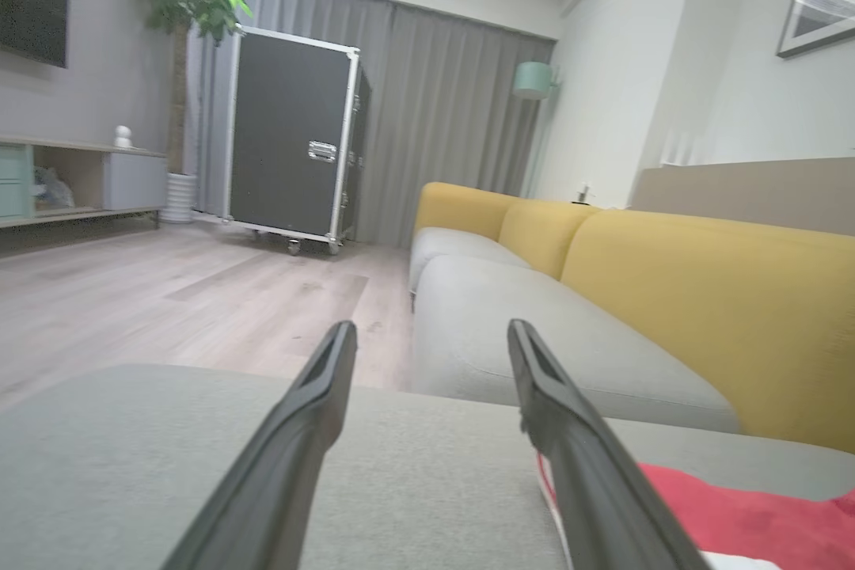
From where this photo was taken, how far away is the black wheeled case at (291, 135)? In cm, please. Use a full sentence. The black wheeled case at (291, 135) lies at roughly 237.5 centimeters from the camera.
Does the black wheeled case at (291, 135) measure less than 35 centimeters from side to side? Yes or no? no
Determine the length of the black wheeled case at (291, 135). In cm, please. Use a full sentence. The longest side of the black wheeled case at (291, 135) is approximately 119.0 centimeters.
